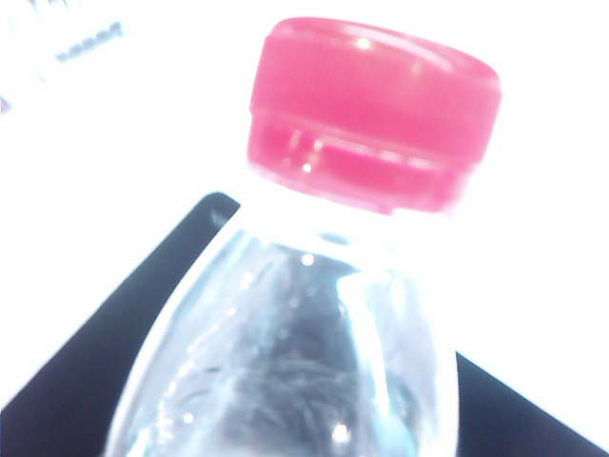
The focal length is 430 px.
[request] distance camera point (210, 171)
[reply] Close to 34.9 cm.
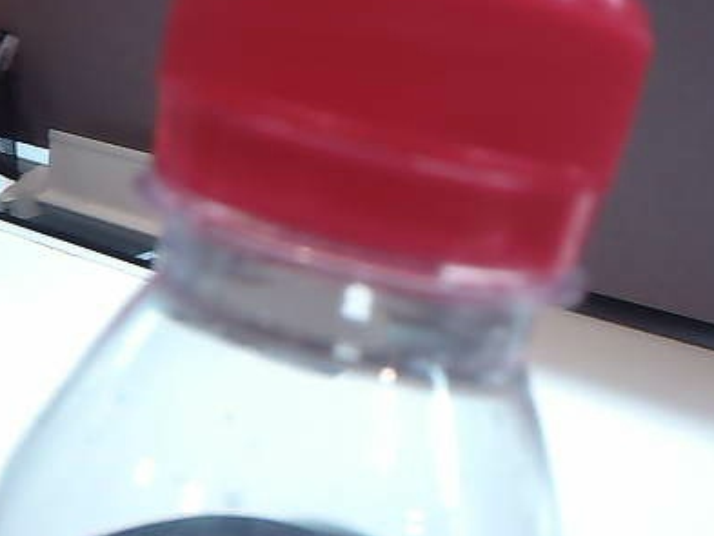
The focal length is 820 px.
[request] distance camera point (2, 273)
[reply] Close to 56.3 cm.
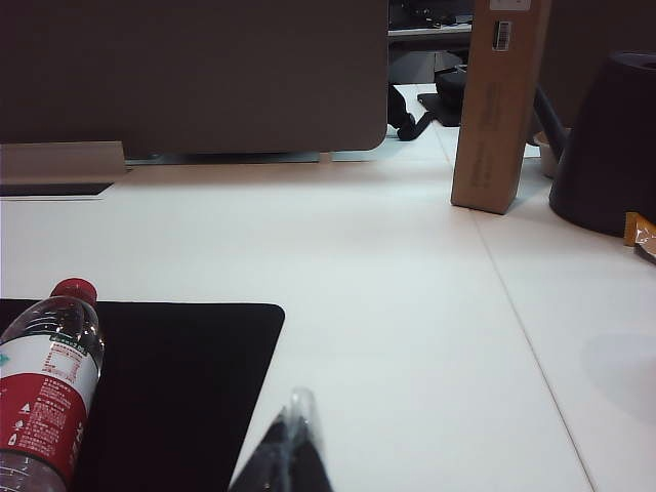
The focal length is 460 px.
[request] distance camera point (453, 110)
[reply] Close to 99.0 cm.
